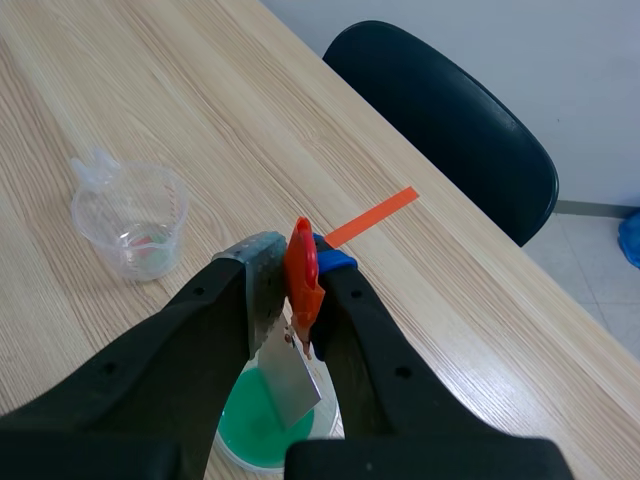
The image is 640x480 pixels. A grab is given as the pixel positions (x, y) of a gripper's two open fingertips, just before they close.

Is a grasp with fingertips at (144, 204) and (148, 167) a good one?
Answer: Yes

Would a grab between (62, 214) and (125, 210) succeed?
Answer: Yes

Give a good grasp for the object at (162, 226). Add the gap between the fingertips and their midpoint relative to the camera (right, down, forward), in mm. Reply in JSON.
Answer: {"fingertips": [[58, 193], [122, 226]], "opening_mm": 69, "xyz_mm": [-217, -26, 358]}

